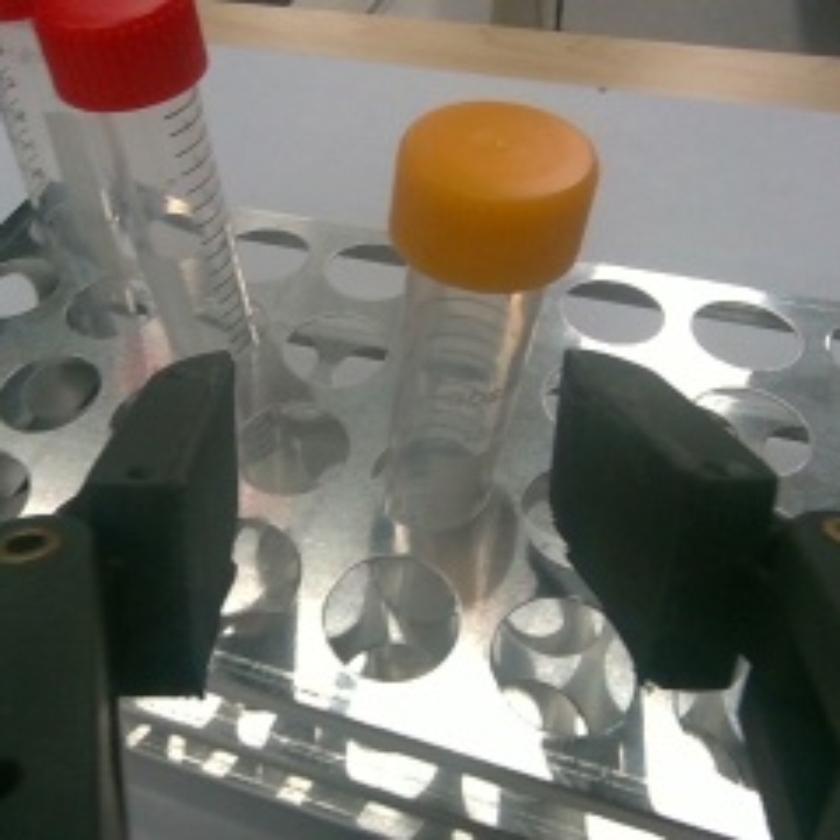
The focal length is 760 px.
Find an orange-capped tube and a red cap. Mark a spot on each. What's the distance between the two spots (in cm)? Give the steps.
Orange-capped tube: pixel (495, 166), depth ≈ 7.6 cm
Red cap: pixel (124, 43), depth ≈ 9.3 cm
Difference across the image ≈ 4.7 cm
Depth difference = 9.3 - 7.6 = 1.7 cm
Straight-line distance = √(difference across the image² + depth difference²) = √(4.7² + 1.7²) = 5.0 cm
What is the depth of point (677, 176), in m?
0.295
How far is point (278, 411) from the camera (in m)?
0.131
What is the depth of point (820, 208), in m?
0.277
